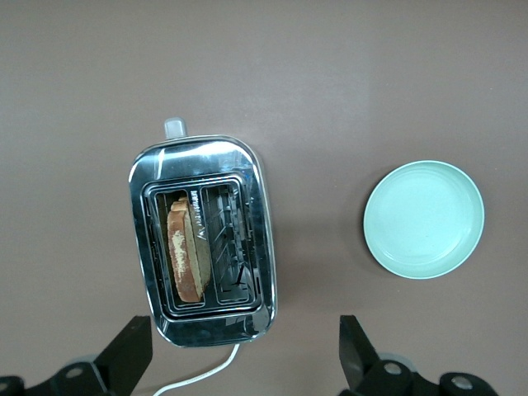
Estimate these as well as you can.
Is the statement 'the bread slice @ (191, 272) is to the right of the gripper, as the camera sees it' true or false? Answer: false
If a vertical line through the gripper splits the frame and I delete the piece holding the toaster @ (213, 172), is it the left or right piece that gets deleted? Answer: left
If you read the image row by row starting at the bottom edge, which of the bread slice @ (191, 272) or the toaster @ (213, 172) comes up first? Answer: the bread slice
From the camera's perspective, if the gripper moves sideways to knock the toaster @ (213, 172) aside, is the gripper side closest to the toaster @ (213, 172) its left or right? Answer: left
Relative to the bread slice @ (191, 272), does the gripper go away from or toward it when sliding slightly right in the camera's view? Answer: away from
